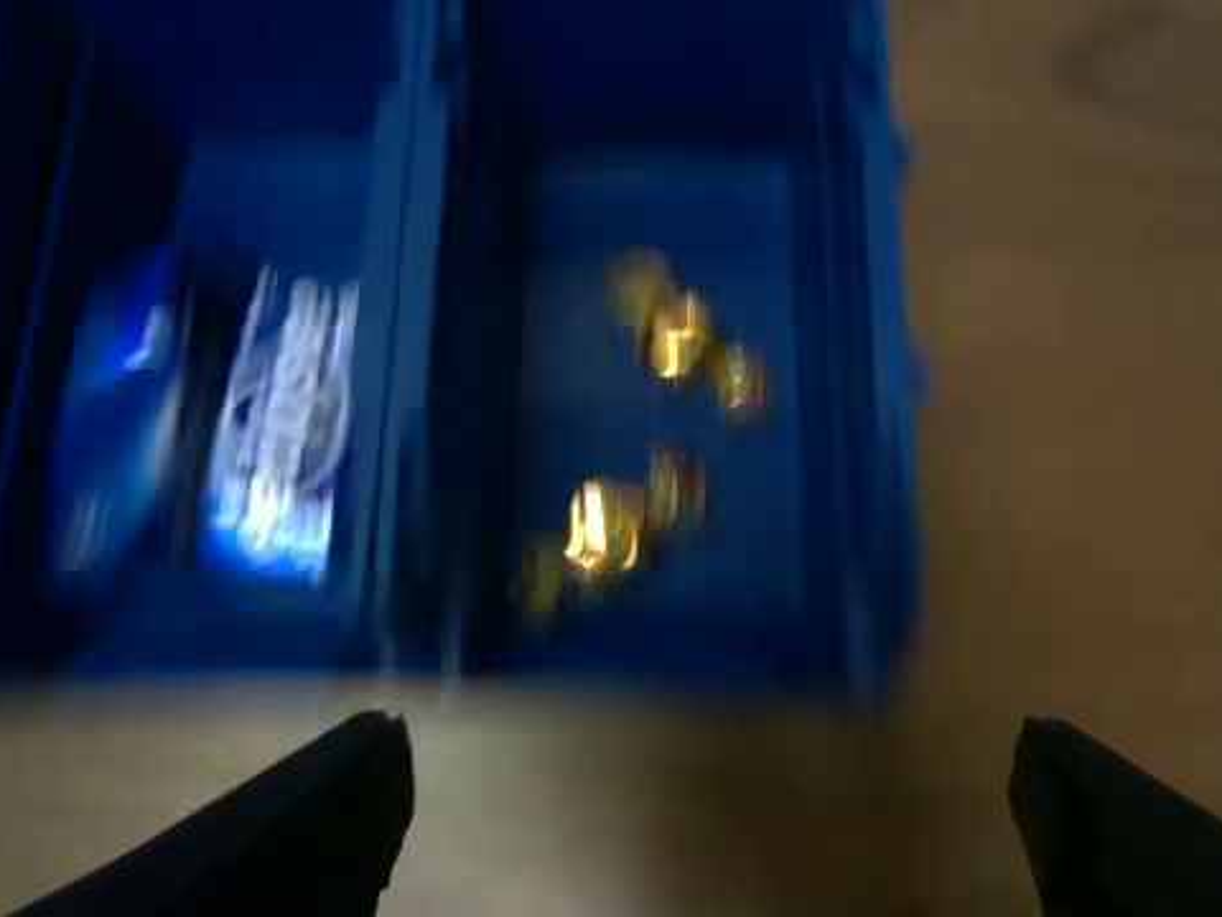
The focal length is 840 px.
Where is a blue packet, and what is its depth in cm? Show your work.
Pixel: (276, 467)
Endpoints: (258, 576), (305, 280)
Span in pixels = √((305 − 258)² + (576 − 280)²) = 300 px
Physical span ≈ 7.4 cm
Distance = focal length × physical span / span in pixels = 840 × 7.4 / 300 = 20.7 cm
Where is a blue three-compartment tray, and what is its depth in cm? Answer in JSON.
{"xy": [434, 151], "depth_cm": 16.3}
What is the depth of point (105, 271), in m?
0.202
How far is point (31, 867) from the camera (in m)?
0.200
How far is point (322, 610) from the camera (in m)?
0.197
